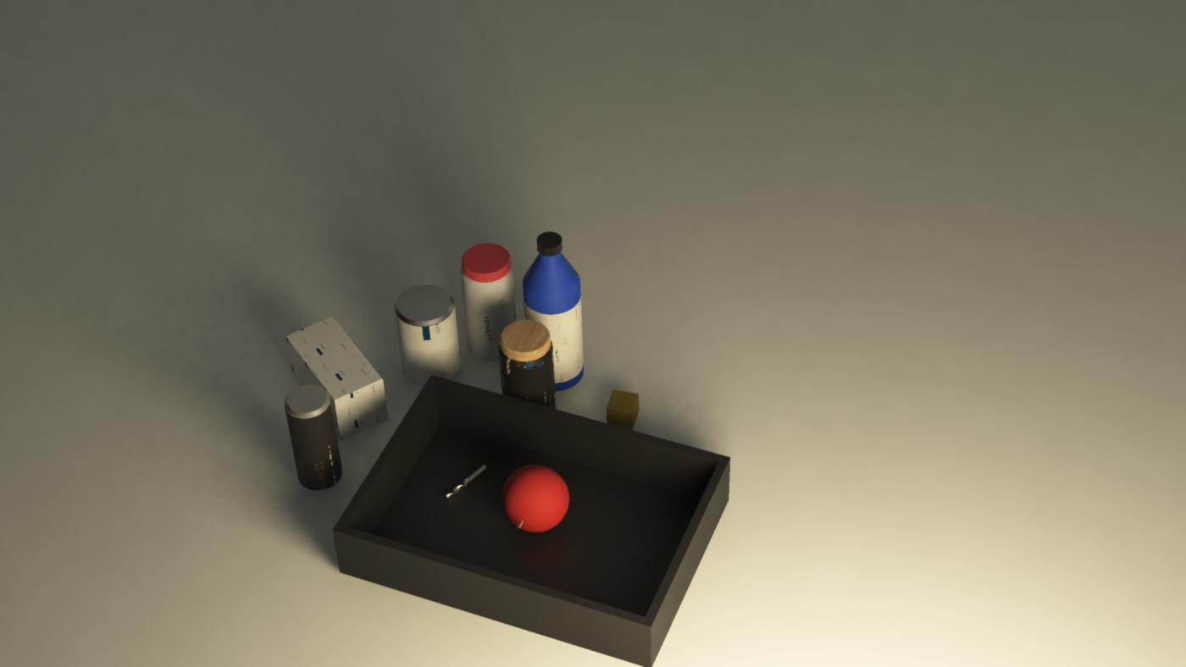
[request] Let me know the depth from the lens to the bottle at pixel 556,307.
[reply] ~2.36 metres
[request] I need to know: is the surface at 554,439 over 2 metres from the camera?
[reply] yes
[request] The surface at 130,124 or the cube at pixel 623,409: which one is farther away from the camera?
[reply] the surface at 130,124
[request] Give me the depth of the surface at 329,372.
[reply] ~2.39 metres
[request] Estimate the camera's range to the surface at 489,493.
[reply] ~2.34 metres
